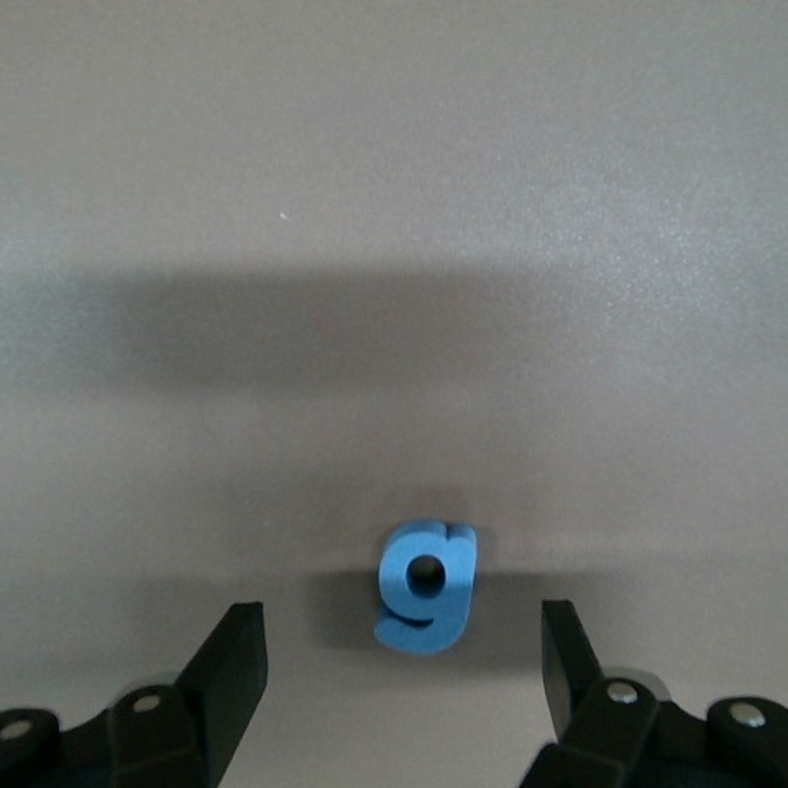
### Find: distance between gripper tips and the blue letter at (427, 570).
0.6 in

